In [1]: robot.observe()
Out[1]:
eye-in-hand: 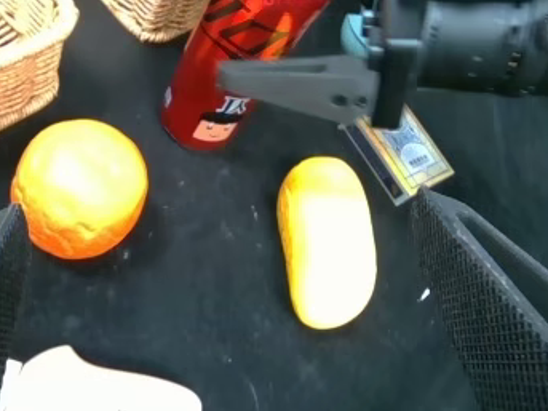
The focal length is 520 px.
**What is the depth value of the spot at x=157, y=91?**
approx. 37.6 centimeters

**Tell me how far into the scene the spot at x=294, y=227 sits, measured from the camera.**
approx. 34.3 centimeters

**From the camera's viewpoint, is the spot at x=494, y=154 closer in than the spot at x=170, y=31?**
no

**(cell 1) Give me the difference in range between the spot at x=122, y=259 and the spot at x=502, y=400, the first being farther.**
approx. 20.4 centimeters

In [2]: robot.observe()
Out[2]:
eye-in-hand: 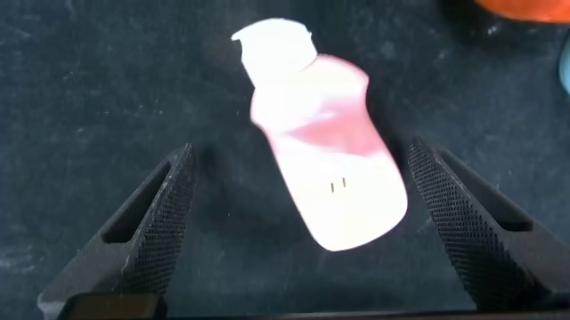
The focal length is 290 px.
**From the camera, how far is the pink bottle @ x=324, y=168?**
approx. 12.5 centimeters

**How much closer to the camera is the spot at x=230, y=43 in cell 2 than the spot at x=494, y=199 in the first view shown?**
38.2 centimeters

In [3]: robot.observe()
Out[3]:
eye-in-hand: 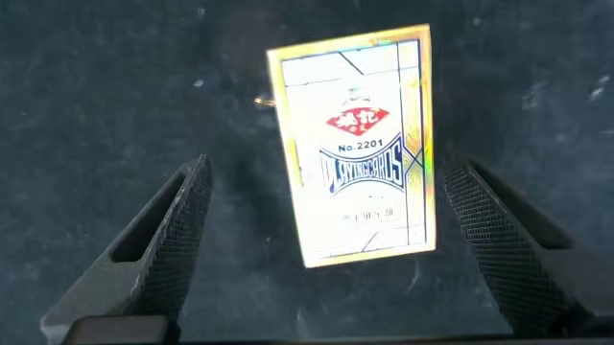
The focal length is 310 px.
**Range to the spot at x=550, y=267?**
approx. 7.1 centimeters

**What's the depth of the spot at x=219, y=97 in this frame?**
approx. 13.6 centimeters

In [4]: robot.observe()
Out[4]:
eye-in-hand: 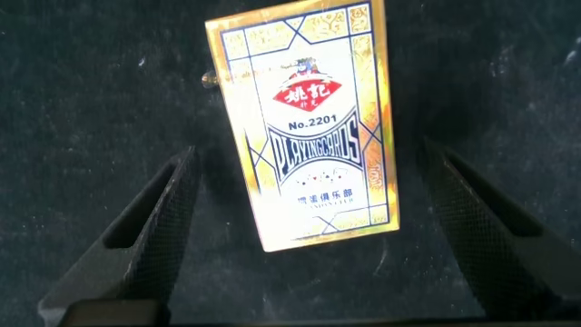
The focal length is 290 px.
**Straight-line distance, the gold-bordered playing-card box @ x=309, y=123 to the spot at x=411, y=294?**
approx. 12.2 centimeters

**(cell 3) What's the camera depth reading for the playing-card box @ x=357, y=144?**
approx. 12.6 centimeters

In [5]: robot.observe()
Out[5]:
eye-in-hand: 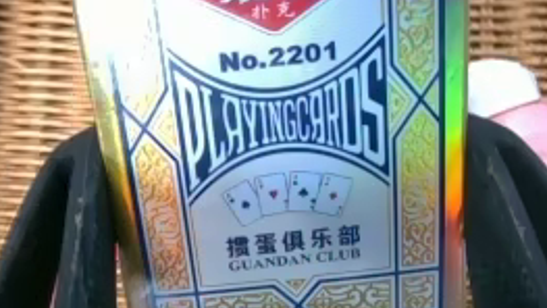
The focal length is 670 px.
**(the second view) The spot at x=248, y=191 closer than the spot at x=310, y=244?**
yes

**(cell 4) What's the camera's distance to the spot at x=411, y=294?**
approx. 16.5 centimeters

